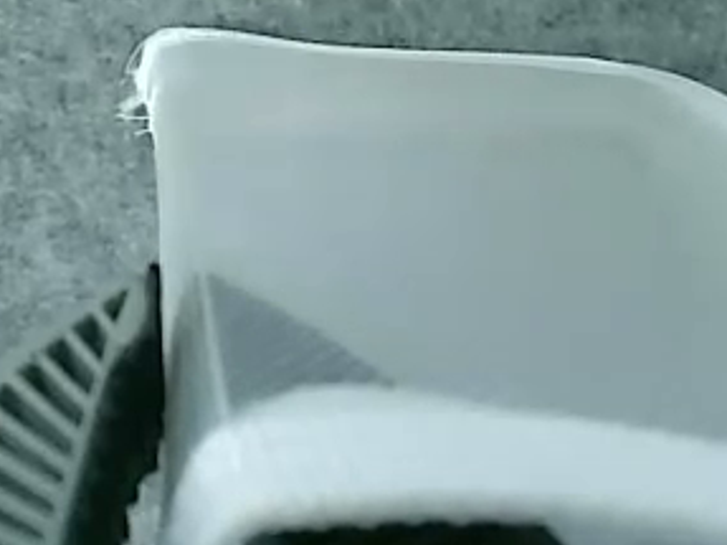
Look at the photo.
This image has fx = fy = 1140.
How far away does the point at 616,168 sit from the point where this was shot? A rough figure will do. 291 mm.
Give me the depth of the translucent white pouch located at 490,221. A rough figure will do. 283 mm.
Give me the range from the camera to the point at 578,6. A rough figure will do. 310 mm.
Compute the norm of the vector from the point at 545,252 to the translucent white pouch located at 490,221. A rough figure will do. 15 mm.
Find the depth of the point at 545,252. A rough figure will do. 283 mm.
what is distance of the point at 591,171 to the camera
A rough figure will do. 290 mm.
